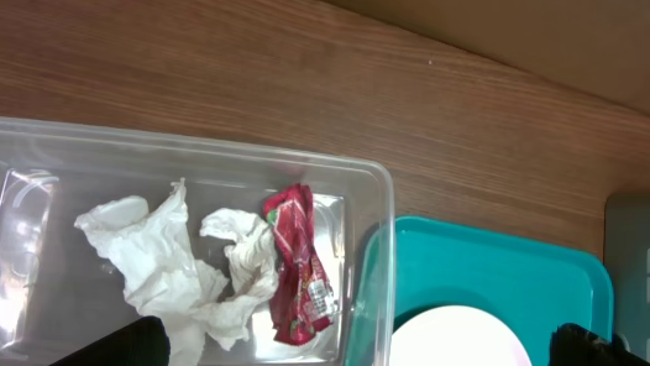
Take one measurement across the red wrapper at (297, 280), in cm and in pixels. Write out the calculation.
True size ≈ 12.9 cm
Edges: (284, 191), (307, 340)
Size in the image = √((307 − 284)² + (340 − 191)²) = 151 px
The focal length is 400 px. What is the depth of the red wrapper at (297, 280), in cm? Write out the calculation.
Distance = focal length × true size ÷ size in the image = 400 × 12.9 ÷ 151 = 34.2 cm
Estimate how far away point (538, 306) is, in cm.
45.3
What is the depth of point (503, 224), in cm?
46.0
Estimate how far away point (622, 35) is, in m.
0.403
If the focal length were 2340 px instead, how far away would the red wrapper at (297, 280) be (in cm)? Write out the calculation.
Distance = focal length × true size ÷ size in the image = 2340 × 12.9 ÷ 151 = 199.9 cm
